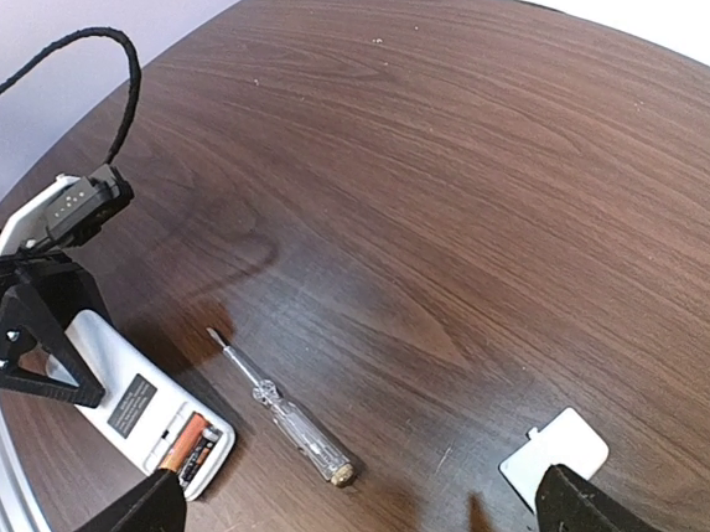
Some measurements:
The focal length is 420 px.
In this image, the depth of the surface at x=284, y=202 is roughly 30.9 centimetres.
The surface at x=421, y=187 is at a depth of 28.8 centimetres.
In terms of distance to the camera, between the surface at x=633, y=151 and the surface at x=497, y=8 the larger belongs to the surface at x=497, y=8.
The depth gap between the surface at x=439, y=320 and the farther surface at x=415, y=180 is 6.1 centimetres.
